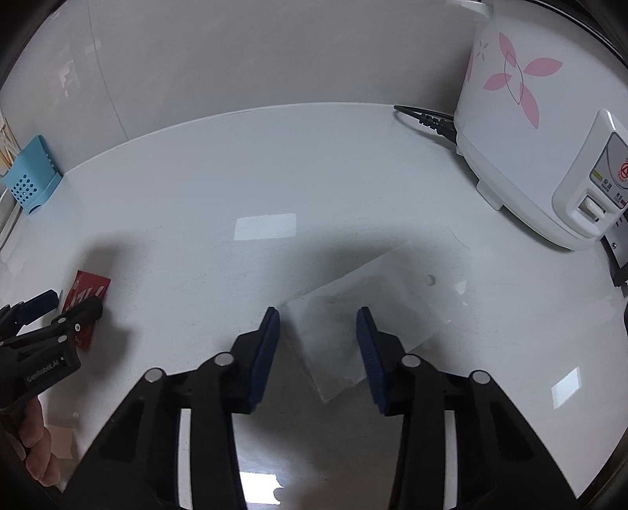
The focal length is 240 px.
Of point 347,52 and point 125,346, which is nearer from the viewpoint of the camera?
point 125,346

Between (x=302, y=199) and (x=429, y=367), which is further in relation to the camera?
(x=302, y=199)

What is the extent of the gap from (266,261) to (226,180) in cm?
9.7

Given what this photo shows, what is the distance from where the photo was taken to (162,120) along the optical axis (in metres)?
0.263

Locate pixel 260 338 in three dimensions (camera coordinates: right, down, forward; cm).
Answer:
(-2.4, 3.3, 9.0)

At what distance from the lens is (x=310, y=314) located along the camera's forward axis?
0.129m

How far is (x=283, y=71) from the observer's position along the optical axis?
0.241 m

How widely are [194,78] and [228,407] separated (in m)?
0.354

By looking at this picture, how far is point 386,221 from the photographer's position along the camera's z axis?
169mm

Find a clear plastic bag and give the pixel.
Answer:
(392,298)

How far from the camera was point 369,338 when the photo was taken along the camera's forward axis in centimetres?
9.2

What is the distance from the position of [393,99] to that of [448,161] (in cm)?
14.0

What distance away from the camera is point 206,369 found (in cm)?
6.7

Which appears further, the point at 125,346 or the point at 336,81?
the point at 336,81

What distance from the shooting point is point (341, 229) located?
0.165 m

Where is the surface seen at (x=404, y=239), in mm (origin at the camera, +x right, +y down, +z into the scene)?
(58, -11, 160)

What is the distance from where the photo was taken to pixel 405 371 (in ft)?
0.226

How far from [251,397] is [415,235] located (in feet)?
0.474
